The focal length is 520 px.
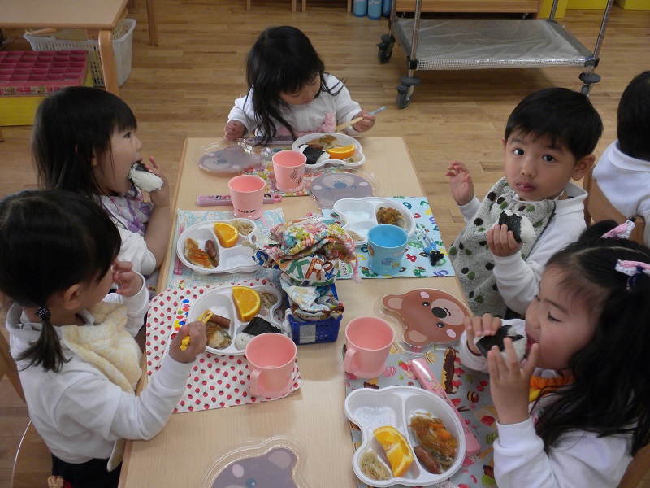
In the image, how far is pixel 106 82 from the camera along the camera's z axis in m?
2.53

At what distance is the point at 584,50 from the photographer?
3.53 m

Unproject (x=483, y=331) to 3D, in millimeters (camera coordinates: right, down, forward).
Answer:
(294, 163, 964)

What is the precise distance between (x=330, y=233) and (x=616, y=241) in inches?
20.6

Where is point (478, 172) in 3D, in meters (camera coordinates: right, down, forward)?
(0.88, -0.41, 2.95)

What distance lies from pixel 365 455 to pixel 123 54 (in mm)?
3410

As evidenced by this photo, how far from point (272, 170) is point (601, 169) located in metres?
1.04

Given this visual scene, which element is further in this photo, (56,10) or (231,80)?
(231,80)

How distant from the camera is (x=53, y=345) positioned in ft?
2.82

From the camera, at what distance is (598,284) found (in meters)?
0.82

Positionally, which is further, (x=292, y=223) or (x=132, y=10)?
(x=132, y=10)

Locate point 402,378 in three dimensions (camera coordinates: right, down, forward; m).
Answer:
(0.15, 0.26, 1.00)

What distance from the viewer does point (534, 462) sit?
80 cm

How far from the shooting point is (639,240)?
1.55 metres

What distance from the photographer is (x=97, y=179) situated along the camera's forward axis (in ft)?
4.24

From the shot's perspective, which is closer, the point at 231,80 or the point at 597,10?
the point at 231,80

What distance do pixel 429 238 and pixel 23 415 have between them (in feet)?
4.61

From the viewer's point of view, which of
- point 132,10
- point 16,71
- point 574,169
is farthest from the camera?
point 132,10

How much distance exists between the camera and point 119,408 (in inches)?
35.0

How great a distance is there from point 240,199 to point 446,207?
5.19 feet

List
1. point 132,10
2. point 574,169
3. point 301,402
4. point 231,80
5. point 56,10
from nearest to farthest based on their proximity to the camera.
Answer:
point 301,402
point 574,169
point 56,10
point 231,80
point 132,10

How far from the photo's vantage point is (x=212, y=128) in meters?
3.22

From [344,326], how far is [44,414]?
58 cm
